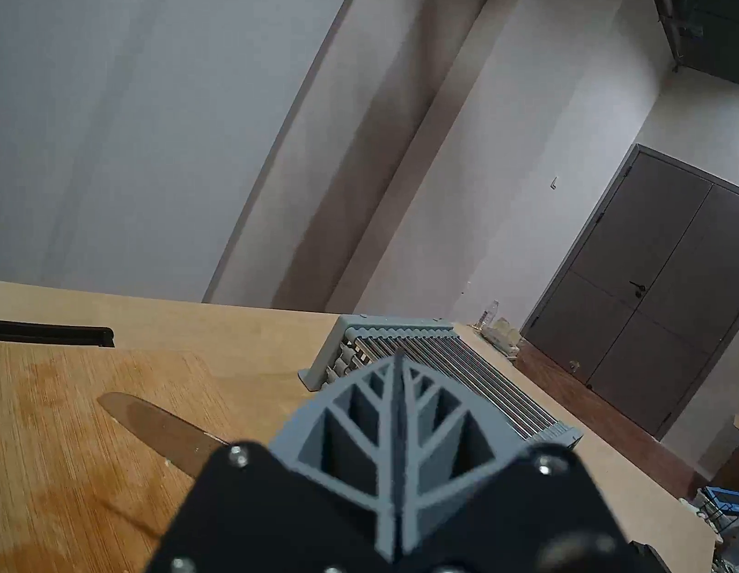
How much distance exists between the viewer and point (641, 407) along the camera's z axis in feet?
11.869

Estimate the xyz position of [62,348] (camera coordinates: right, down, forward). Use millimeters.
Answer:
(-234, 50, 331)

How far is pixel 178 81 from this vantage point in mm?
1217

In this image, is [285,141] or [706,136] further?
[706,136]

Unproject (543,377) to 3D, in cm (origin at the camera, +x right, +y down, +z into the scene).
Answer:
(144.7, 78.0, 367.0)

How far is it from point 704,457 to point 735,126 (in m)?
2.893

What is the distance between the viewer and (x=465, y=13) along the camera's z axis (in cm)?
191.4

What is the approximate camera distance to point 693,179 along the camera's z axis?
3.511m

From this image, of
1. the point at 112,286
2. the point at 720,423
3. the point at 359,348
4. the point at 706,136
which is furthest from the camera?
the point at 706,136

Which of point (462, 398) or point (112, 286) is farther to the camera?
point (112, 286)

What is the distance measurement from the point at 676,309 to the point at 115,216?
405.6cm

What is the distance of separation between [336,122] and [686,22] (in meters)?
3.344

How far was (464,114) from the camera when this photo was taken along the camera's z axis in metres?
1.983

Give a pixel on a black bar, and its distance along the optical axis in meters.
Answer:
[36,333], 0.335 meters

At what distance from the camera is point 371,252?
2215 millimetres

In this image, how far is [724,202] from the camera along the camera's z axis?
3.327 meters

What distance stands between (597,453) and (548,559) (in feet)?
2.486

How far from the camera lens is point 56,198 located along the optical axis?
1.350 meters
